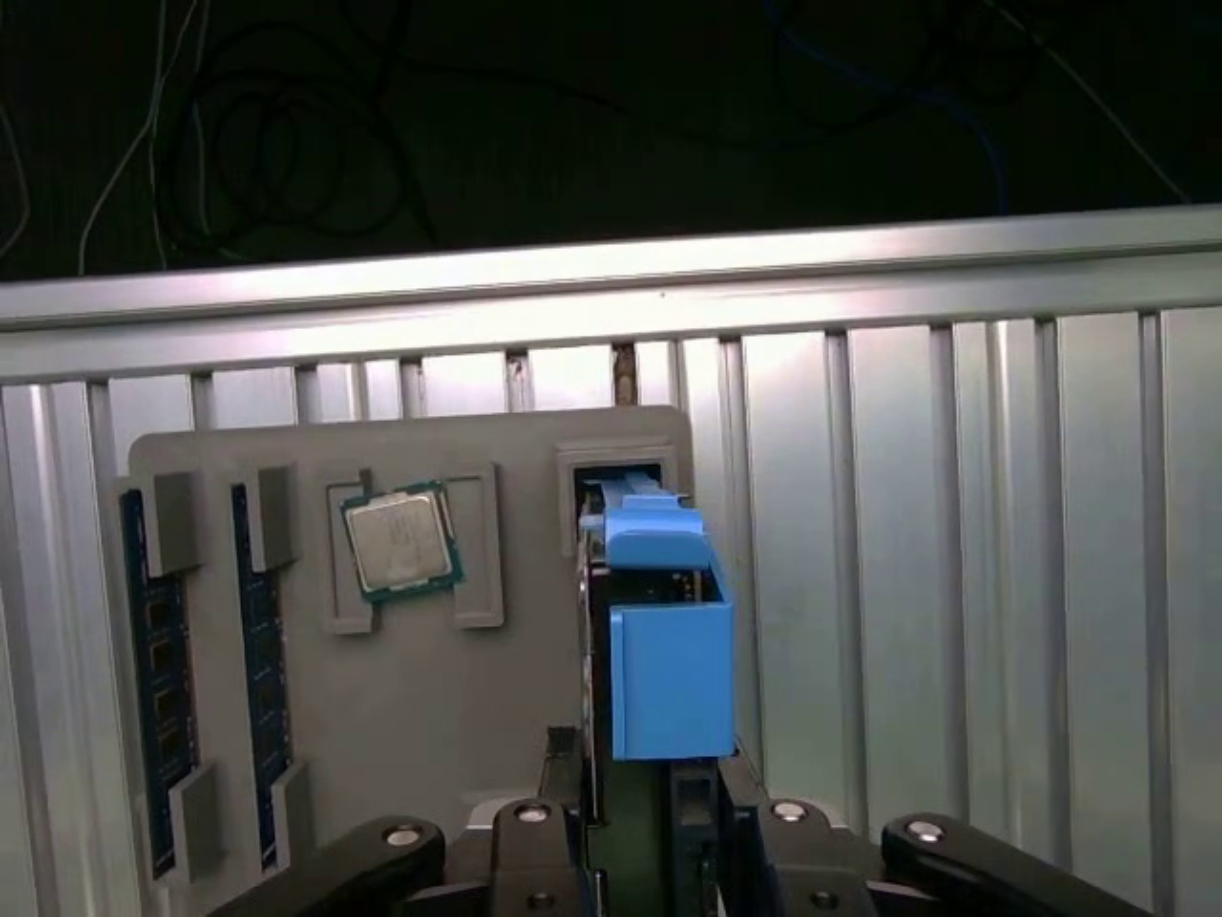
Width-wise, the small square chip comes in at 4 cm.
